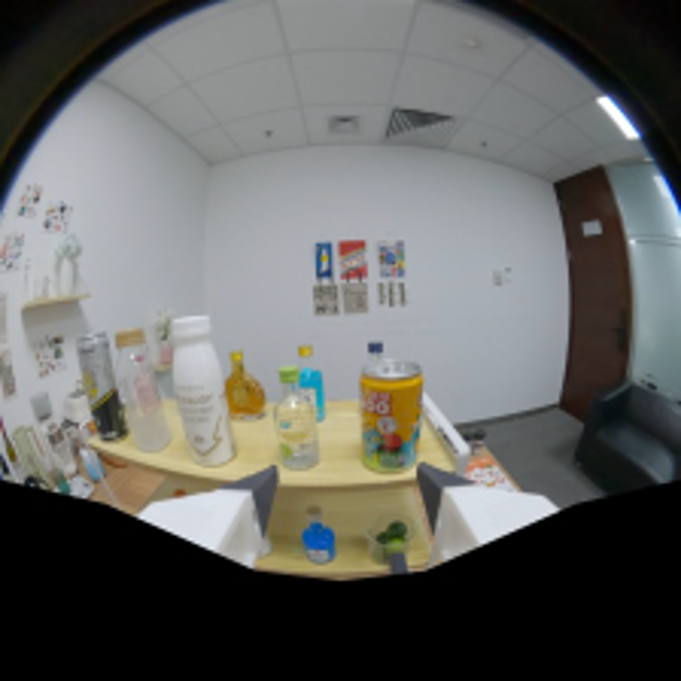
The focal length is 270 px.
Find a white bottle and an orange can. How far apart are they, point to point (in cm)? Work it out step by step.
White bottle: pixel (199, 390), depth ~ 21.3 cm
Orange can: pixel (390, 414), depth ~ 20.4 cm
Gap across the image ~ 16.8 cm
Depth gap = 21.3 - 20.4 = 0.9 cm
Straight-line distance = sqrt(gap across the image**2 + depth gap**2) = sqrt(16.8**2 + 0.9**2) = 16.8 cm
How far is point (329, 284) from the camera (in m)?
1.975
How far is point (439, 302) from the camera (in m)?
1.990
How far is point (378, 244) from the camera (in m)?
1.924
